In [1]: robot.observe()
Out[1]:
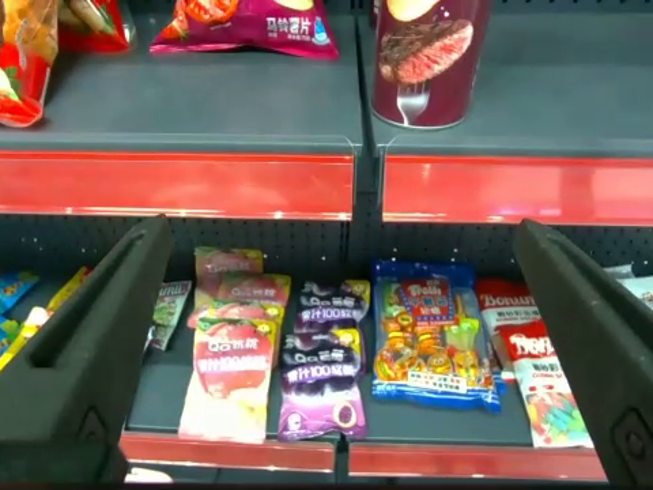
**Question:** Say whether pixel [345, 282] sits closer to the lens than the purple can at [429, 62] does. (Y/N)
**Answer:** N

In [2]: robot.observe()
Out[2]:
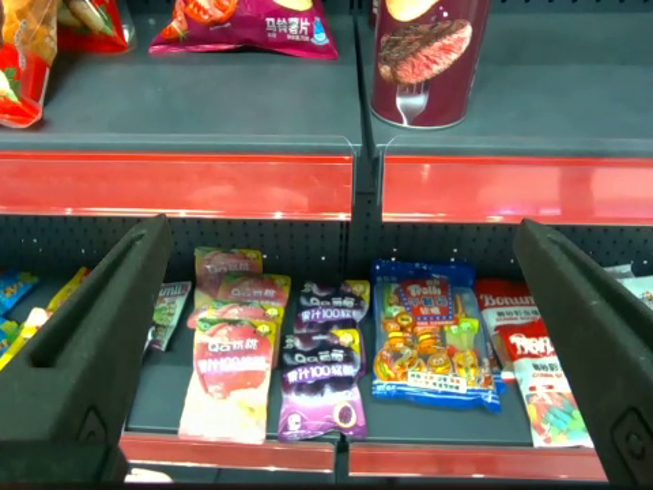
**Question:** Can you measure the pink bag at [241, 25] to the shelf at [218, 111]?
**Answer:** 11.8 cm

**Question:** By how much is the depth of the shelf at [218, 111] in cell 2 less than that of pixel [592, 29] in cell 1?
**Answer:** 14.3 cm

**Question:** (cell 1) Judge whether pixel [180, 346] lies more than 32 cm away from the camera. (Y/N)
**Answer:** Y

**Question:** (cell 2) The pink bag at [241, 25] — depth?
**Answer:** 37.8 cm

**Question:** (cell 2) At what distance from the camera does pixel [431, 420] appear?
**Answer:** 56.3 cm

